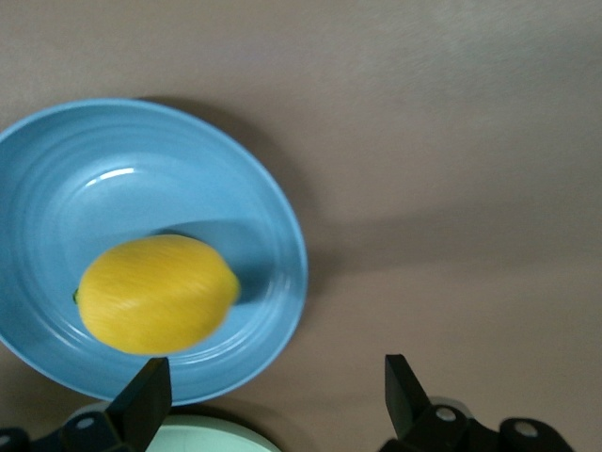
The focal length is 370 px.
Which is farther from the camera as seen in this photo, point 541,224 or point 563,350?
point 563,350

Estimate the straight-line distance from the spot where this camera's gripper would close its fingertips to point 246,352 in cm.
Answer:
8.6

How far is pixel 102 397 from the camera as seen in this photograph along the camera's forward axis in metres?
0.236

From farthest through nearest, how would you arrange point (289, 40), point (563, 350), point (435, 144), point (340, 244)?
point (563, 350)
point (340, 244)
point (435, 144)
point (289, 40)

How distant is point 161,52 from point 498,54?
0.602 feet

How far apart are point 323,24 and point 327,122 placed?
0.165 feet

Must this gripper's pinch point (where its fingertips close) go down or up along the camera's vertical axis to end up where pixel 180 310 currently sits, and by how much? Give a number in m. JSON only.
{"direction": "up", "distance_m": 0.019}

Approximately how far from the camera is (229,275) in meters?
0.196

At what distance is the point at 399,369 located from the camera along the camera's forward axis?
5.29 inches

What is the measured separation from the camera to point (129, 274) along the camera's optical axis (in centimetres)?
17.5

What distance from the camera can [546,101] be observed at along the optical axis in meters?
0.208

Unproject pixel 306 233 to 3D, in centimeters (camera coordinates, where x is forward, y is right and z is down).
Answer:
(23.2, 0.2, 0.4)

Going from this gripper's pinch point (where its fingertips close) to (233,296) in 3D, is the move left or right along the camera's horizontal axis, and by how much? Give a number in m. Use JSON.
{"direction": "left", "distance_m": 0.027}

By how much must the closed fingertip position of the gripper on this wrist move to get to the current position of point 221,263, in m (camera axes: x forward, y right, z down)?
(0.032, -0.033, -0.041)

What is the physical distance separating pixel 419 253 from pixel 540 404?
6.90 inches

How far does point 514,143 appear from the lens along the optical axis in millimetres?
216

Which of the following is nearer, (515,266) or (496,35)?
(496,35)

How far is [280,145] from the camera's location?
0.699 ft

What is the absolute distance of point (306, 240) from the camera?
0.234 metres

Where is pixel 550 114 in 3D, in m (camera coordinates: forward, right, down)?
(0.210, 0.144, -0.066)

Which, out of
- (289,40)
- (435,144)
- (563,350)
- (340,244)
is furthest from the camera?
(563,350)

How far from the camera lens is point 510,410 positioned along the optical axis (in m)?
0.290

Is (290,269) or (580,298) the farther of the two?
(580,298)

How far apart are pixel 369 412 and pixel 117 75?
291 millimetres

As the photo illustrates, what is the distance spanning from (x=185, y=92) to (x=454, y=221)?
180 mm

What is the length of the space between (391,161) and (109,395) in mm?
234

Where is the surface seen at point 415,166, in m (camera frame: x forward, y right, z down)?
(0.219, 0.067, -0.037)
